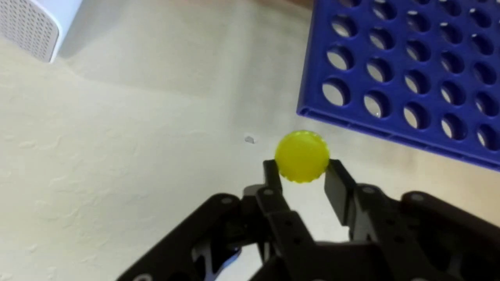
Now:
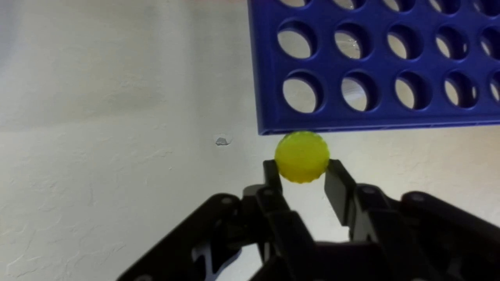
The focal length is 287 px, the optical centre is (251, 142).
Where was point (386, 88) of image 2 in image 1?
[398, 107]
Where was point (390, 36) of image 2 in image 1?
[406, 77]
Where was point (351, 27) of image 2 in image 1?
[380, 62]
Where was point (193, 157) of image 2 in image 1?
[223, 145]
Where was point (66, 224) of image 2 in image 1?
[107, 165]
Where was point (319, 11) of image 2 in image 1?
[360, 43]
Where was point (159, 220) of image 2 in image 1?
[180, 187]
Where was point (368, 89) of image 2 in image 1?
[383, 107]
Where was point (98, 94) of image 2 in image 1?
[165, 74]
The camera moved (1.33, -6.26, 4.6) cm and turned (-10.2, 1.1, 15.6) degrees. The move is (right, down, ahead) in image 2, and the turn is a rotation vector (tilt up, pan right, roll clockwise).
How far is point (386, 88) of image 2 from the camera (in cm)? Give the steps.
Match in image 1: (398, 107)
Lens distortion: small
With the camera's turn undone = (398, 107) rotated by (10.2, -1.1, -15.6) degrees = (376, 15)
Disparity in y = 15 − 88 = -73 px
Pixels from centre = 15 − 142 = -127 px
Depth = (focal length × move down − pixels from centre × move ahead) ÷ disparity = (287 × (-6.26) − (-127) × 4.6) ÷ (-73) = (-1796.62 − (-584.2)) ÷ (-73) = -1212.42 ÷ (-73) = 16.6 cm
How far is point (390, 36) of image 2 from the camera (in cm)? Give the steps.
Match in image 1: (406, 77)
Lens distortion: small
With the camera's turn undone = (406, 77) rotated by (10.2, -1.1, -15.6) degrees = (378, -20)
Disparity in y = -20 − 36 = -56 px
Pixels from centre = -20 − 142 = -162 px
Depth = (focal length × move down − pixels from centre × move ahead) ÷ disparity = (287 × (-6.26) − (-162) × 4.6) ÷ (-56) = (-1796.62 − (-745.2)) ÷ (-56) = -1051.42 ÷ (-56) = 18.8 cm
